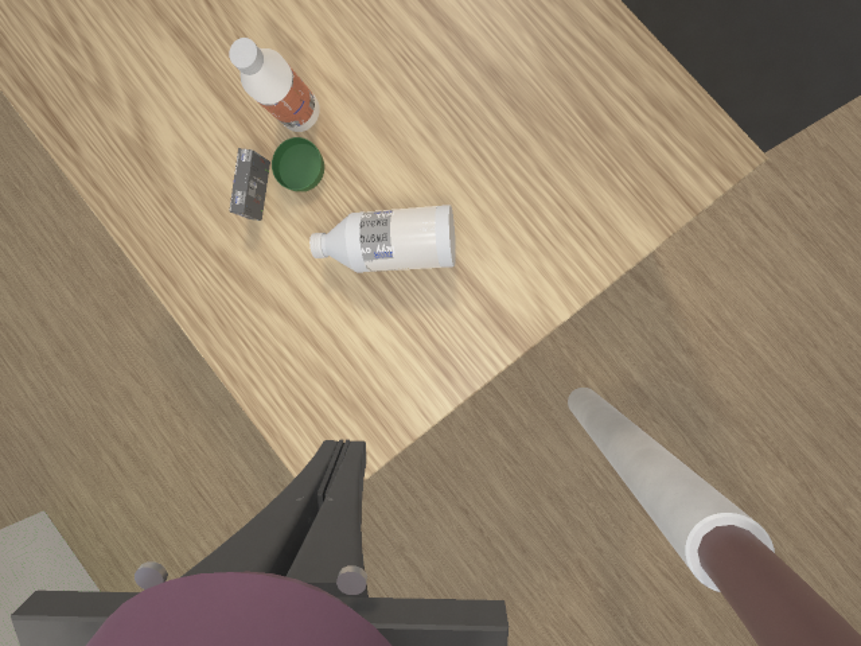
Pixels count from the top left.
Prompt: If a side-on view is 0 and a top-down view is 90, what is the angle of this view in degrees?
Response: 81 deg

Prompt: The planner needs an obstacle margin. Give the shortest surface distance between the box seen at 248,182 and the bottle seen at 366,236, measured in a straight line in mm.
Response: 91mm

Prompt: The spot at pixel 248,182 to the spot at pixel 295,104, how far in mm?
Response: 107mm

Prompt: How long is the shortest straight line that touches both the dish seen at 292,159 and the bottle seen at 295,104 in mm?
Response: 14mm

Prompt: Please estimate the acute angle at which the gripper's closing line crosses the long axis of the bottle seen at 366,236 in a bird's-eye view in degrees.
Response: 3 deg

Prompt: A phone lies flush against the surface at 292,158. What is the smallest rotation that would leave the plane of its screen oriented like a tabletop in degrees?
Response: 1 deg

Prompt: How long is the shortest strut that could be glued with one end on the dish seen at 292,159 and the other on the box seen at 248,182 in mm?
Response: 11mm

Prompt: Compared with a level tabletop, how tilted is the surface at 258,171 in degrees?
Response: 90 deg

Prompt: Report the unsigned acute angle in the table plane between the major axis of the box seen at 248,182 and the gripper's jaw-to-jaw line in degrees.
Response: 81 deg

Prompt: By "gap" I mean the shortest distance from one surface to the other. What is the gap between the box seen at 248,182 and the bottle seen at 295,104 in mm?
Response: 47mm

